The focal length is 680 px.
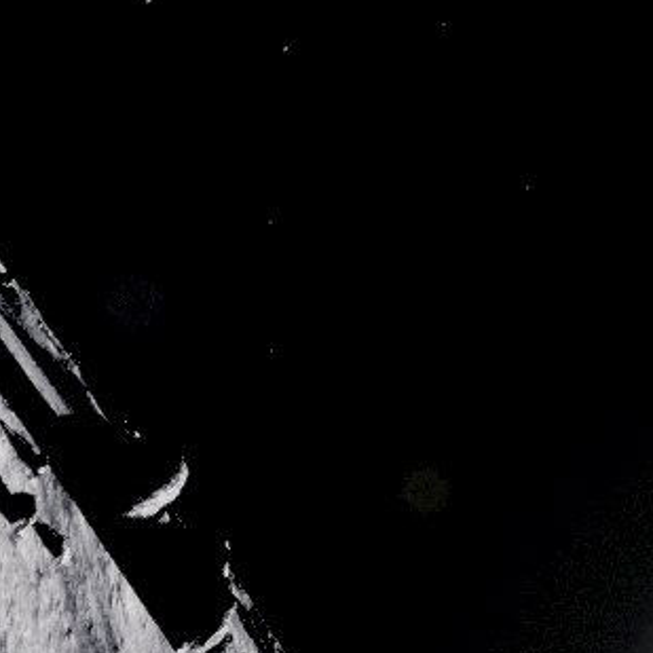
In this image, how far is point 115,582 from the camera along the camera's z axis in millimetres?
38096

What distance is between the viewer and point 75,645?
84.7ft

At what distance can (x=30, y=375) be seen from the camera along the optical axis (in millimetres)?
48483

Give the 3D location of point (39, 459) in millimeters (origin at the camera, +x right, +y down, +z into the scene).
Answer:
(-14425, 6779, 32458)

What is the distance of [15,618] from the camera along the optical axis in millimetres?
20923

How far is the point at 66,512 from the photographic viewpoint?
116ft

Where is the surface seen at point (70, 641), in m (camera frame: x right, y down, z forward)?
(-10.45, 12.84, 25.56)

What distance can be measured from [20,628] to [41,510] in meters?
10.6

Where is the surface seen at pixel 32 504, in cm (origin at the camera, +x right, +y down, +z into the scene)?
(-1185, 722, 2587)

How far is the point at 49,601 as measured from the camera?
25.4m

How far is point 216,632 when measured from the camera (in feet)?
154

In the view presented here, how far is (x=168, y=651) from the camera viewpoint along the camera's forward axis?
140ft

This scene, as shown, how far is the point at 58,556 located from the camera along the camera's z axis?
2913 centimetres
